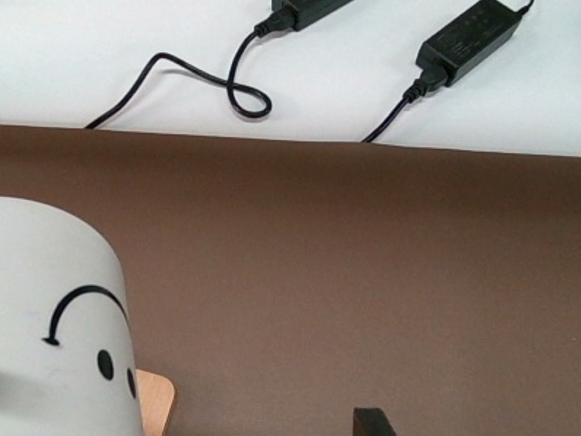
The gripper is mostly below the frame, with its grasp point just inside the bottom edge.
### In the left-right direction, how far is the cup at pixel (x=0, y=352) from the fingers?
Left 44 mm

